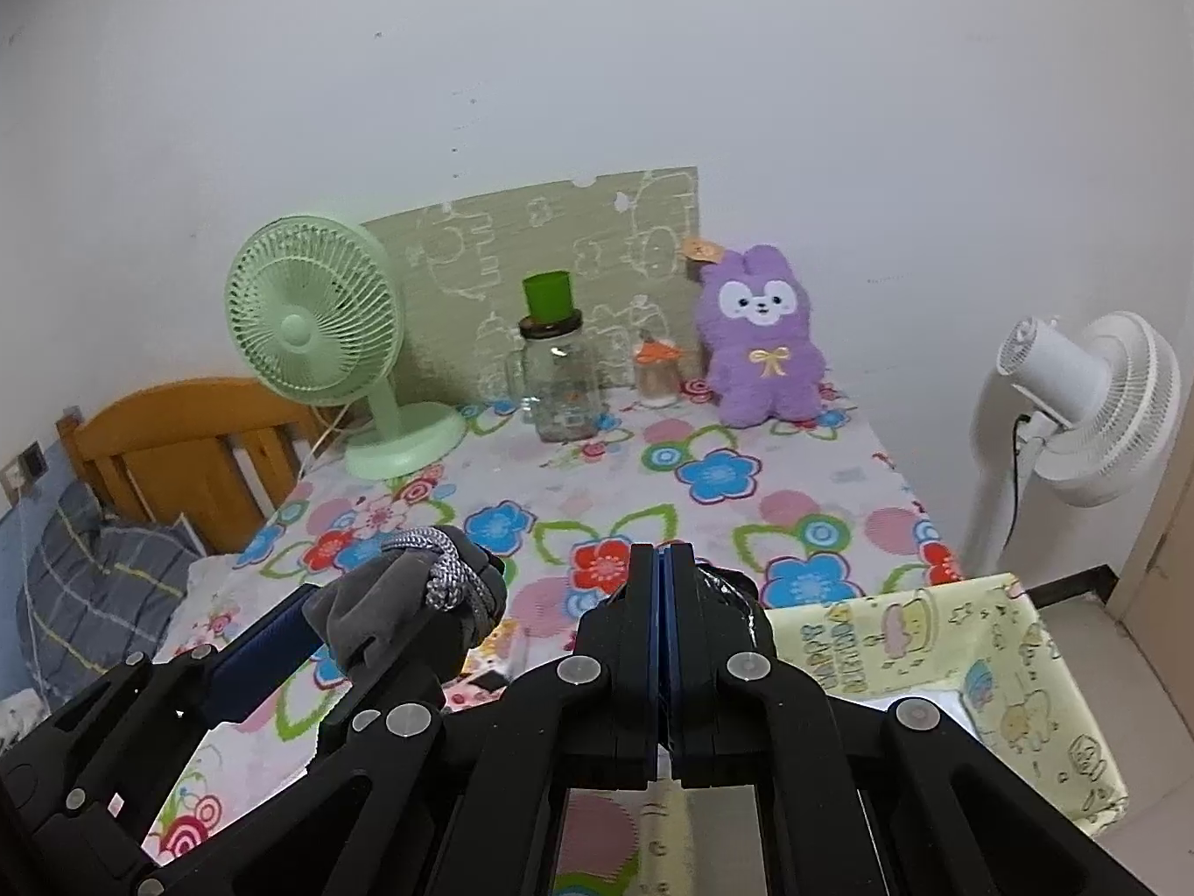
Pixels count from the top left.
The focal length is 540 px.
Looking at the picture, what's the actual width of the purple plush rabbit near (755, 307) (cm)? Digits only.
11.8

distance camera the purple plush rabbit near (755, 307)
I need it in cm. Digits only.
58.6

